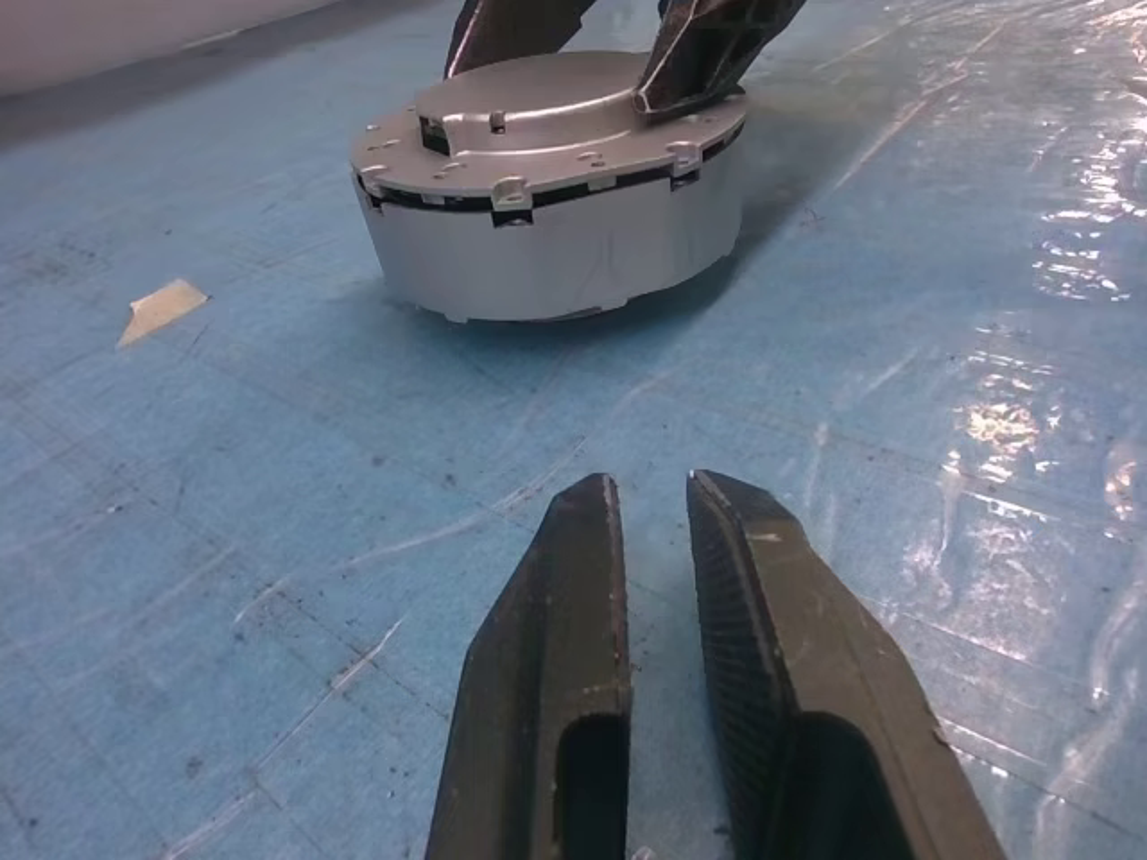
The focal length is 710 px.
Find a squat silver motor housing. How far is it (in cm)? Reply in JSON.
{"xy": [524, 197], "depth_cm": 13.4}
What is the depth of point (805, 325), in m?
0.162
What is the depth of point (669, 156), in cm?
13.7
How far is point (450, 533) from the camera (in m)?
0.129
